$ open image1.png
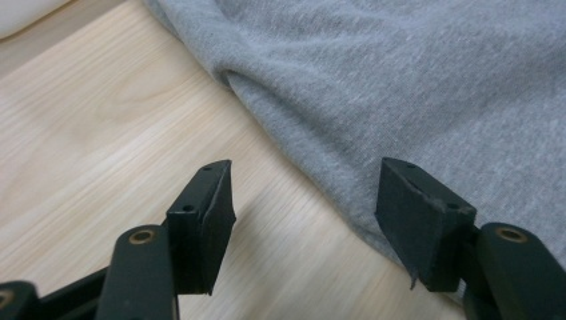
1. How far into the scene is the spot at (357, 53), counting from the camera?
5.1 inches
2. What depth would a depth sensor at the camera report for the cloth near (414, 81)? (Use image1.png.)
4.7 inches
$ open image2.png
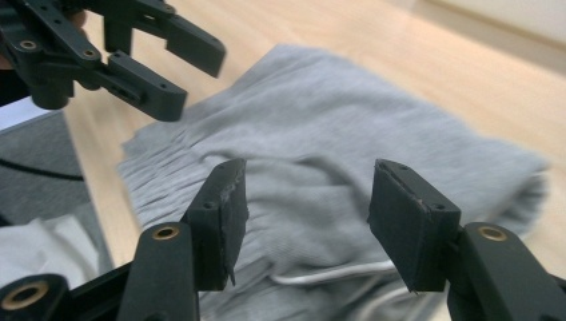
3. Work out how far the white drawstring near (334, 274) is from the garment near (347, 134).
3.1 inches
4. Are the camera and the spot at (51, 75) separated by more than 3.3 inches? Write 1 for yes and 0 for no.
1
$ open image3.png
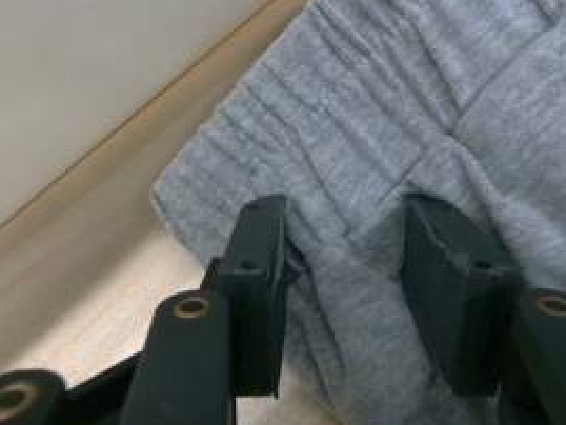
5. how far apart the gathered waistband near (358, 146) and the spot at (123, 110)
3.0 inches
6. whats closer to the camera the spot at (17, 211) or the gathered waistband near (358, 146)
the gathered waistband near (358, 146)
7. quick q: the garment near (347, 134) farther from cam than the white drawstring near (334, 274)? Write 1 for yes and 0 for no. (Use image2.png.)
1
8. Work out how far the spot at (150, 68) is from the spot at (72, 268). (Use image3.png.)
2.5 inches
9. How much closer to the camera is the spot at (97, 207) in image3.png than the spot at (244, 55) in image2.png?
6.3 inches
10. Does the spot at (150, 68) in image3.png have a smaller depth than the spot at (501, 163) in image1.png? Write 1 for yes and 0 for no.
0
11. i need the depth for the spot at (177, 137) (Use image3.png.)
5.8 inches
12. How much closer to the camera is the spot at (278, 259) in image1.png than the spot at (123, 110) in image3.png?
1.3 inches
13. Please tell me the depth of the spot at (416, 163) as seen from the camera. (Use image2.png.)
6.0 inches
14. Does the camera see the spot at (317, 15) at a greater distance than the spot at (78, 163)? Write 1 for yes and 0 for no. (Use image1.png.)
1
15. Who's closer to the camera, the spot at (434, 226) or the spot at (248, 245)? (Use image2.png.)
the spot at (434, 226)
